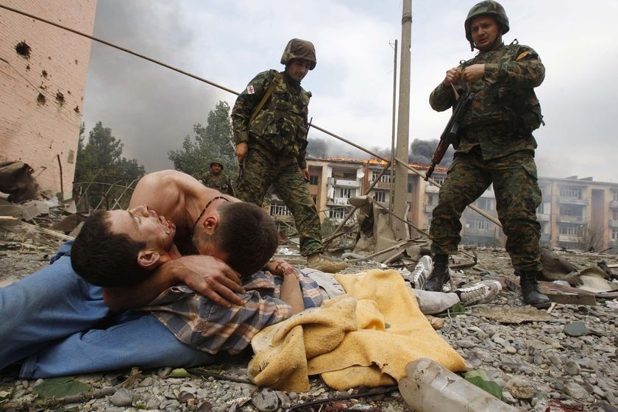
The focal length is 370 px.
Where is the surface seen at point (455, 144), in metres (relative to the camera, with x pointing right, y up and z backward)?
(1.25, 0.52, -3.16)

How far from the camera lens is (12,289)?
1.37 metres

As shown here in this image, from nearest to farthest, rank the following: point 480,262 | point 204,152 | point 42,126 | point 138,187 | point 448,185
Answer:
point 138,187
point 448,185
point 480,262
point 42,126
point 204,152

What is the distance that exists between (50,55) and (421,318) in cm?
1160

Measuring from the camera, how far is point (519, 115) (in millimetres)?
2840

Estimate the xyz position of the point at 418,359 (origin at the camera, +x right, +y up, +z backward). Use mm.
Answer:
(377, -529, -1283)

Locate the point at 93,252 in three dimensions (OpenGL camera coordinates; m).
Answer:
(-0.78, -0.17, -1.35)

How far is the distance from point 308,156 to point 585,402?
59.4 metres

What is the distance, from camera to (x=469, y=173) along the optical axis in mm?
2996

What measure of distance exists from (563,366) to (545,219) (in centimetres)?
5209

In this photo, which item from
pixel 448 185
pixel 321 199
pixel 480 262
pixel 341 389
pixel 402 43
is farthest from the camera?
pixel 321 199

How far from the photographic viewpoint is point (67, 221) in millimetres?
6094

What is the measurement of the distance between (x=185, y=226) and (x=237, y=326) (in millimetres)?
618

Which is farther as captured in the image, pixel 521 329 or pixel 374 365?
pixel 521 329

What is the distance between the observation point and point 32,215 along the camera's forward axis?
6238mm

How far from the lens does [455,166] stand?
3.08m

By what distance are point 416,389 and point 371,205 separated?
525 cm

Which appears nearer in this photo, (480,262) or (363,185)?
(480,262)

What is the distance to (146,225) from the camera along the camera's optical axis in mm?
1490

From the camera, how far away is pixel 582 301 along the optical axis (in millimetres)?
2727

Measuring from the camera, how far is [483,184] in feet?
9.94

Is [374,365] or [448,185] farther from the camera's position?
[448,185]

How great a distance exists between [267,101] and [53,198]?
24.1ft
